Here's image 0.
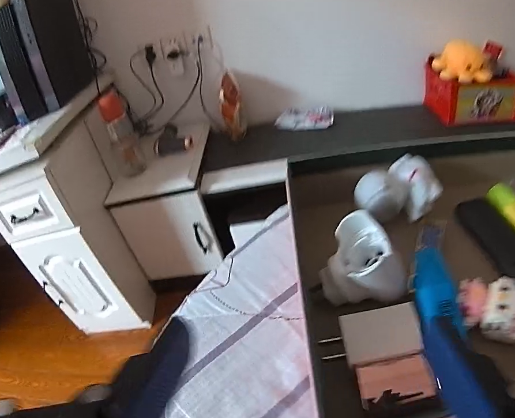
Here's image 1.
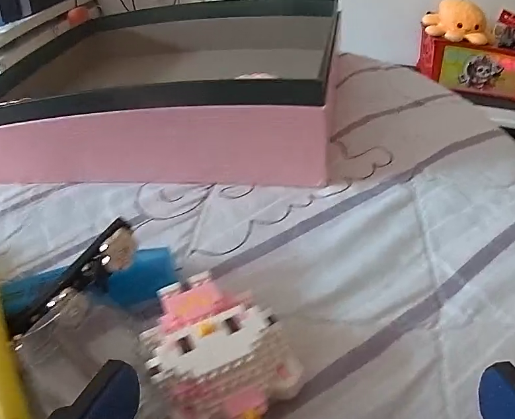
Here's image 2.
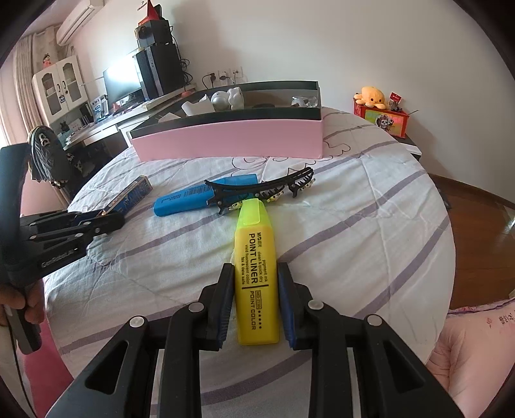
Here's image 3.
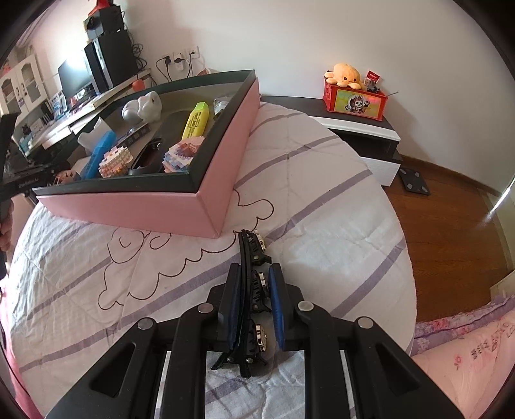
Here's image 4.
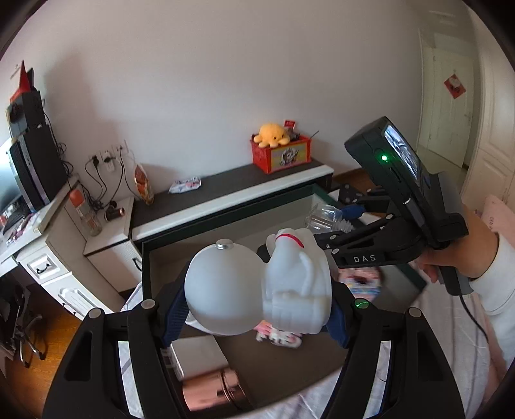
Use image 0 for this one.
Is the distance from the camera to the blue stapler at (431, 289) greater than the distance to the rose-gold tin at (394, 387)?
Yes.
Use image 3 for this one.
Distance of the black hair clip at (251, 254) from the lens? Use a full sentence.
Relative to the camera, the black hair clip at (251, 254) sits at a depth of 0.123 m.
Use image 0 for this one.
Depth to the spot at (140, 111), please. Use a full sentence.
The distance between the lens and the spot at (140, 111) is 1.220 m.
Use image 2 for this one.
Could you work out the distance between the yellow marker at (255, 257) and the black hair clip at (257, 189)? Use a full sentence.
The vector from the yellow marker at (255, 257) to the black hair clip at (257, 189) has a length of 0.064 m.
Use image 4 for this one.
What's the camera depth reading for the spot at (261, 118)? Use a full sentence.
Looking through the camera, the spot at (261, 118) is about 1.167 m away.
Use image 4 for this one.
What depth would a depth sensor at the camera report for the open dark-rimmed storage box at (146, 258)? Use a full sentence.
The camera is separated from the open dark-rimmed storage box at (146, 258) by 0.238 m.
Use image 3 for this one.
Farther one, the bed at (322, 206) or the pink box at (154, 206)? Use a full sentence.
Comparing how far the bed at (322, 206) and the pink box at (154, 206) are from the camera, the farther is the bed.
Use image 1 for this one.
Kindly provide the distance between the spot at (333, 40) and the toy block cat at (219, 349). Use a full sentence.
distance from the spot at (333, 40) to the toy block cat at (219, 349) is roughly 0.219 m
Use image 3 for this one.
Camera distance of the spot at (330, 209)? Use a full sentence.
Seen from the camera, the spot at (330, 209) lies at a depth of 0.142 m.
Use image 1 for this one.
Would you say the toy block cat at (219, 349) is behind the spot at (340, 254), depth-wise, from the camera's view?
No.
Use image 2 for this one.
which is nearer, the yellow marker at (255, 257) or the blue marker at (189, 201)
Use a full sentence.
Checking the yellow marker at (255, 257) against the blue marker at (189, 201), the one with less depth is the yellow marker.
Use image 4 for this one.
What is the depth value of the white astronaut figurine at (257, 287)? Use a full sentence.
Measured from the camera, the white astronaut figurine at (257, 287) is 0.086 m away.
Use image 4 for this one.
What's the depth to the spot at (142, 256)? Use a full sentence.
The range from the camera to the spot at (142, 256) is 0.230 m.
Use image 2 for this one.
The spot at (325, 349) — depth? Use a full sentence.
Measured from the camera, the spot at (325, 349) is 0.053 m away.
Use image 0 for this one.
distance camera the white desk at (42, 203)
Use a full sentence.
The distance from the camera to the white desk at (42, 203) is 0.800 m.
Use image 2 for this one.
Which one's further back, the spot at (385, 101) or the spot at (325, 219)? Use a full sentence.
Given the spot at (385, 101) and the spot at (325, 219), the farther one from the lens is the spot at (385, 101).
